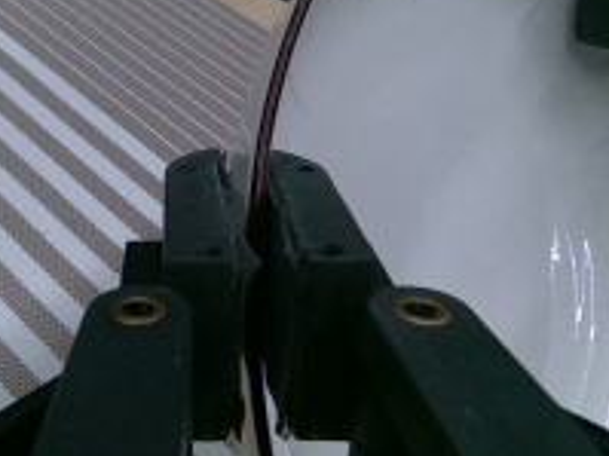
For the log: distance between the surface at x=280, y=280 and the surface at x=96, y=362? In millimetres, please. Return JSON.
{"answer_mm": 27}
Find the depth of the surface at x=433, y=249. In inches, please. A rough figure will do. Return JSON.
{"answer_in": 6}
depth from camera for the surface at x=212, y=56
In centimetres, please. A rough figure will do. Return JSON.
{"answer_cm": 41}
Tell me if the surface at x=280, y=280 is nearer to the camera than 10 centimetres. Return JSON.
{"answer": true}
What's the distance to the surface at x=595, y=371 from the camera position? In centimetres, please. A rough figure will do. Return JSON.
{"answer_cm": 20}
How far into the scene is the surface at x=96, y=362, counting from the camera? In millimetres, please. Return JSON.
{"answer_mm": 61}
